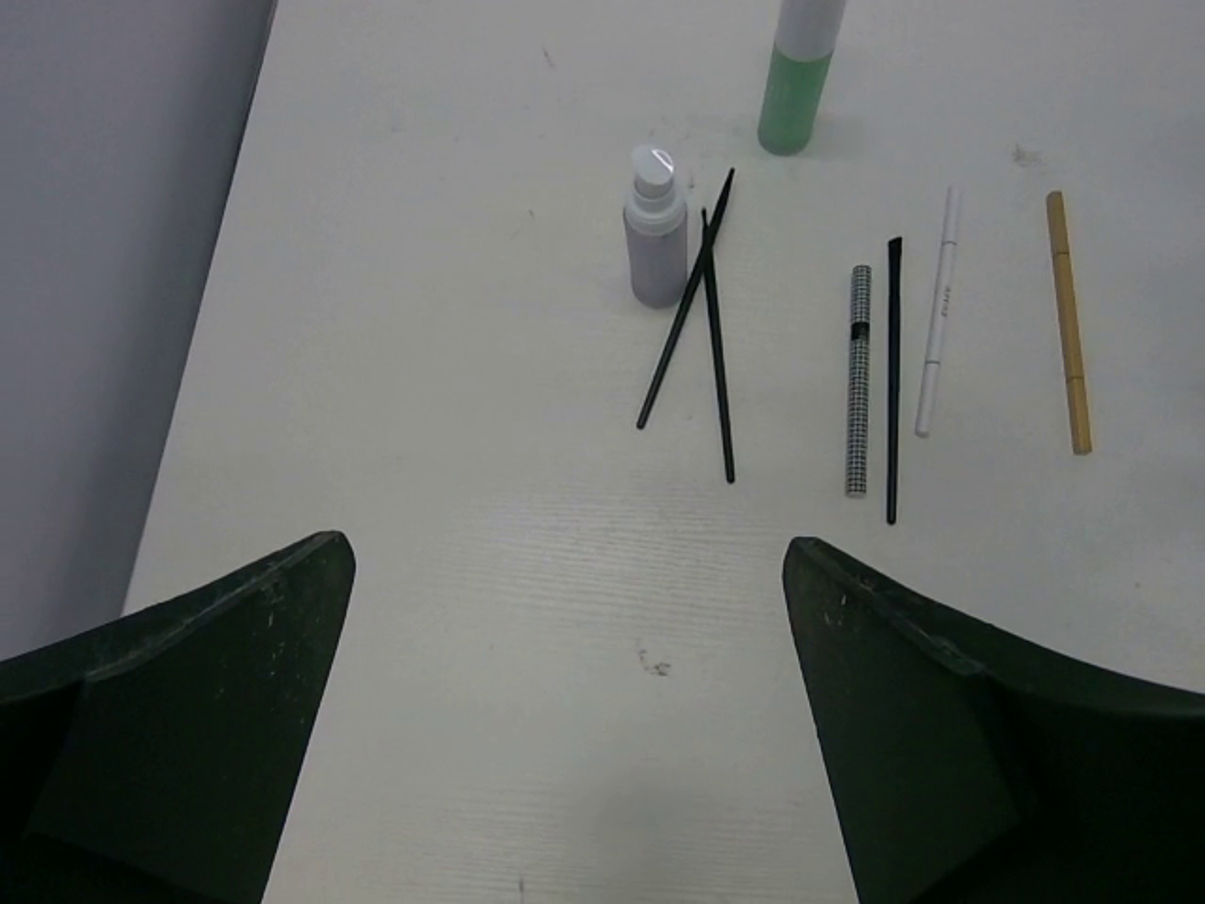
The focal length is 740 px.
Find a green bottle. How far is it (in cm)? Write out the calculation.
Position in the image: (780, 123)
Endpoints: (770, 69), (824, 80)
Size in the image = √((824 - 770)² + (80 - 69)²) = 55 px
Physical size ≈ 2.8 cm
Distance from the camera = focal length × physical size / size in the image = 740 × 2.8 / 55 = 37.7 cm
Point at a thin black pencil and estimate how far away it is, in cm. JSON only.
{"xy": [722, 206], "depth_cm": 41.5}
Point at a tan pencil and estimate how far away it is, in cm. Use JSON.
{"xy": [1060, 249], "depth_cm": 39.5}
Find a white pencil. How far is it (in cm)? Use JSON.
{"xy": [951, 193], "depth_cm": 41.2}
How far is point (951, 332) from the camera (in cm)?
39.1
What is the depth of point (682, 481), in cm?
38.1
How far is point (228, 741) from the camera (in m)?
0.10
